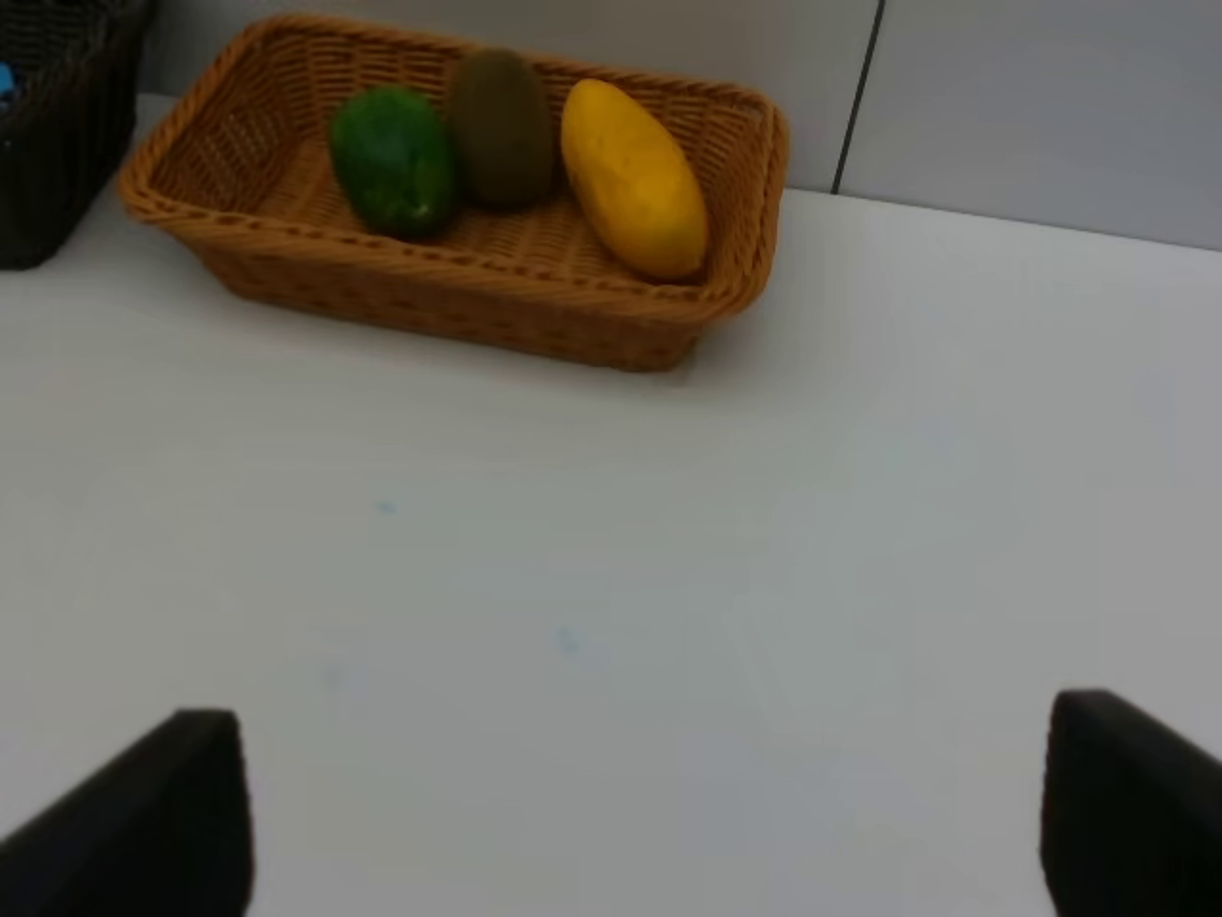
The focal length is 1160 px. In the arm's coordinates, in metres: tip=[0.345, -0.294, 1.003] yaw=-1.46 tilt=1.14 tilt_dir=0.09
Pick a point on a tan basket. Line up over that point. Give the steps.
Tan basket: pixel (478, 316)
Where the gripper would land: below the image
Error right in the image ~ -0.039 m
Error up in the image ~ 0.358 m
Image right, in the arm's axes = (cos(yaw), sin(yaw)) = (cos(-1.46), sin(-1.46)) = (0.111, -0.994)
Image up, in the arm's axes = (-sin(yaw), cos(yaw)) = (0.994, 0.111)
Move = error right * image right + error up * image up = -0.039 * (0.111, -0.994) + 0.358 * (0.994, 0.111) = (0.352, 0.079) m
Goal = tip + move = (0.345, -0.294) + (0.352, 0.079) = (0.697, -0.215) m
Length of the move = sqrt(0.352**2 + 0.079**2) = 0.361 m
Lined up to begin with (within 0.02 m)? 0.361 >= 0.02, so no
